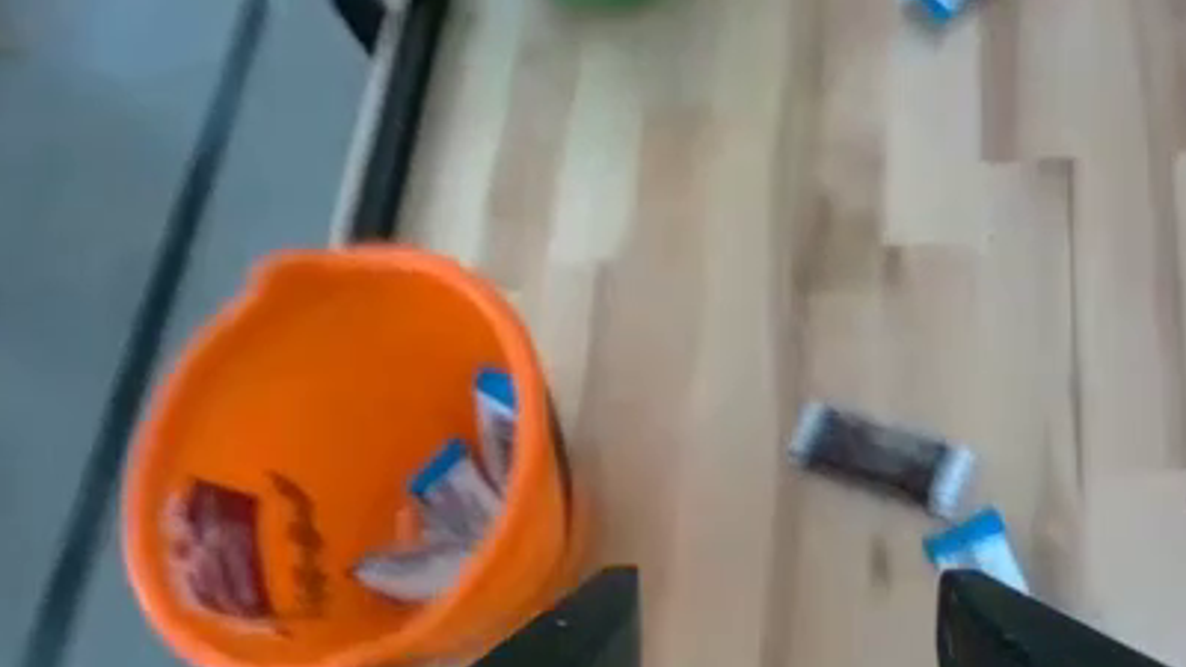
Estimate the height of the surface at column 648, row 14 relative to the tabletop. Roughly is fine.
Around 0 inches.
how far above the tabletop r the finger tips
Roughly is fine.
Around 12 inches.
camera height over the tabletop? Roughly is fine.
Around 16 inches.
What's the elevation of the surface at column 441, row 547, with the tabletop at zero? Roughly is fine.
Around 2 inches.
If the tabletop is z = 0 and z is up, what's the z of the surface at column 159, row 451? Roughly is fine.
Around 5 inches.
